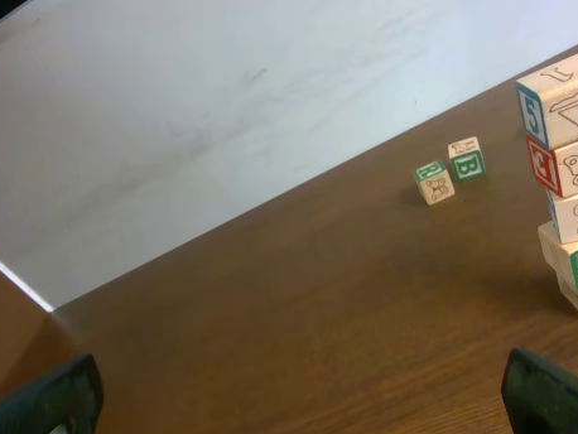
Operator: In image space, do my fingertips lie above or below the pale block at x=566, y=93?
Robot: below
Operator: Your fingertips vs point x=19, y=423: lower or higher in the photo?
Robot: higher
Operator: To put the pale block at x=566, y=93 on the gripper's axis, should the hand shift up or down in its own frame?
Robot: up
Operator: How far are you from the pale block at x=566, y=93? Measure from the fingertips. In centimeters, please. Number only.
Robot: 17.4
